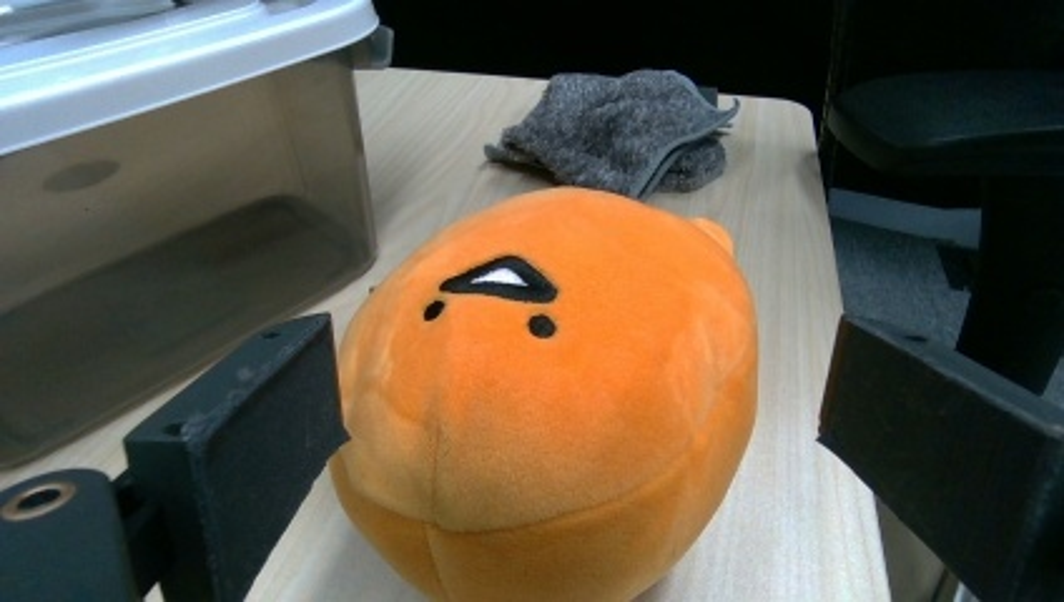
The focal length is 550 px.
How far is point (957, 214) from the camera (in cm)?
127.9
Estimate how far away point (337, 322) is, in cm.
27.5
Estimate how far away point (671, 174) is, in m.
0.346
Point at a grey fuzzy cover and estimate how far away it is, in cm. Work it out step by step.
Position in the image: (618, 131)
Endpoints: (533, 110), (720, 147)
Size in the image = sqrt((720 - 533)^2 + (147 - 110)^2) = 191 px
Physical size ≈ 13.1 cm
Depth = focal length * physical size / size in the image = 550 * 13.1 / 191 = 37.7 cm
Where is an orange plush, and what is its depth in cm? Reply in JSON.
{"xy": [548, 347], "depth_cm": 11.4}
